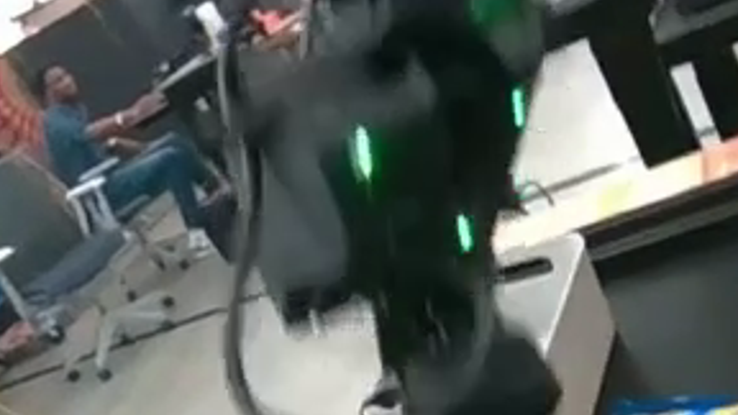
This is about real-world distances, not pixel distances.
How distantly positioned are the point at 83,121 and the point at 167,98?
0.635 metres

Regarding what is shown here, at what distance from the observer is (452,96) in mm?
313

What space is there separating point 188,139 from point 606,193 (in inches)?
160.87

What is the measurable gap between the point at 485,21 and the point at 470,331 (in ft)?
0.424

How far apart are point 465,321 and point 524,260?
0.994 feet

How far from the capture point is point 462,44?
12.27 inches

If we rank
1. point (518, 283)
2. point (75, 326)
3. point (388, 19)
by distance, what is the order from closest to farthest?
point (388, 19)
point (518, 283)
point (75, 326)

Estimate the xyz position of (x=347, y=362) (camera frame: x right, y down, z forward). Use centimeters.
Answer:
(-7.4, 53.9, 284.0)

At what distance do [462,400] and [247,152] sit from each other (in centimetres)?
13.2

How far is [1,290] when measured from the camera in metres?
4.189

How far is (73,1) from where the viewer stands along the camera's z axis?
5.132m

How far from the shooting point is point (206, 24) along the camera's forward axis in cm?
448.8

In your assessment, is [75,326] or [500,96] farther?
[75,326]

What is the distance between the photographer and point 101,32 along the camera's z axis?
5.093 metres

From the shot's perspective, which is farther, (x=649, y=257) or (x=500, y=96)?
(x=649, y=257)

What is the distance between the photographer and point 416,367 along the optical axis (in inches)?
14.01

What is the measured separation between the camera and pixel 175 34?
14.603 feet

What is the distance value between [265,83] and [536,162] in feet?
10.353

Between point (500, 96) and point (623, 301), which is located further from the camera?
point (623, 301)

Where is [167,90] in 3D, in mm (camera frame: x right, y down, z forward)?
(-1052, -598, 4495)

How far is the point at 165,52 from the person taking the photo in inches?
175.55

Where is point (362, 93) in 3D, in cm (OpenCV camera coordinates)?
(-0.2, -3.8, 28.8)

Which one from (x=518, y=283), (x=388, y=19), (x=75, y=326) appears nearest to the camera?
(x=388, y=19)
